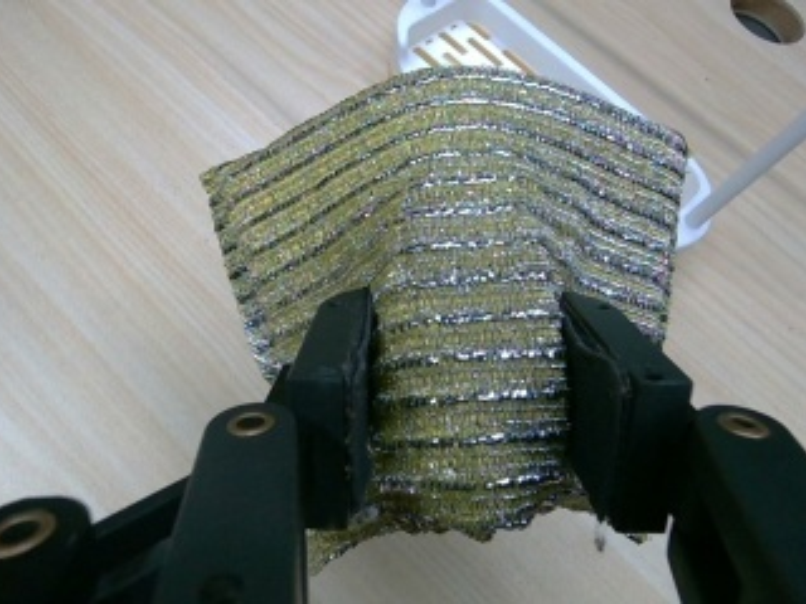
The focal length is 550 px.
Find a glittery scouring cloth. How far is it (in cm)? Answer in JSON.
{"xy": [472, 195], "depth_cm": 9.8}
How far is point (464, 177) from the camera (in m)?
0.10
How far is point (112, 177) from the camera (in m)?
0.22
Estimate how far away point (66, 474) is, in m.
0.18
